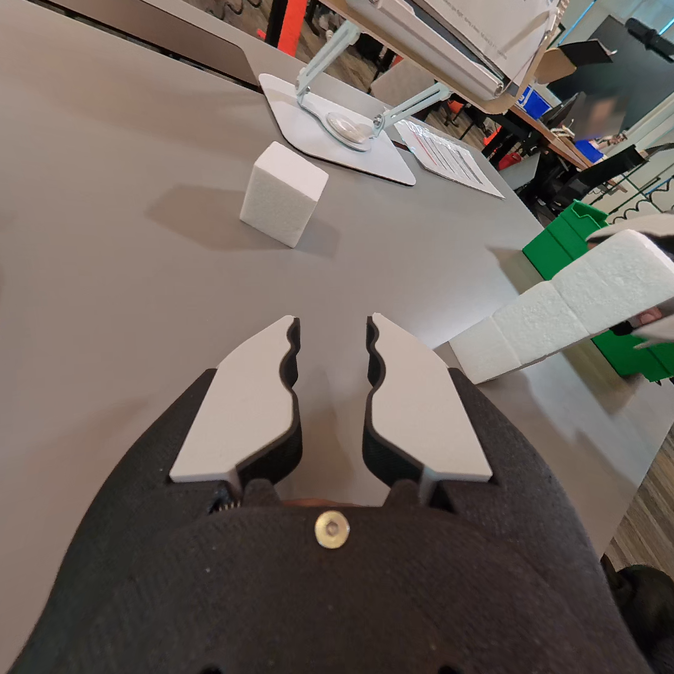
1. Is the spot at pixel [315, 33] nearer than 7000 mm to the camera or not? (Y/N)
Y
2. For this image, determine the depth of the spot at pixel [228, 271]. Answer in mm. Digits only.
201
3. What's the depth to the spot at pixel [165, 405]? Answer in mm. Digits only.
143
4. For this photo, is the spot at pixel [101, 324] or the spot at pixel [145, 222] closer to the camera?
spot at pixel [101, 324]
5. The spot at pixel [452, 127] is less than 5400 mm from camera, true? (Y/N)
Y
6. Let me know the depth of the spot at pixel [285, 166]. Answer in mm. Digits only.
211
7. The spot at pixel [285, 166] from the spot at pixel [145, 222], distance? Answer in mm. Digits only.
105
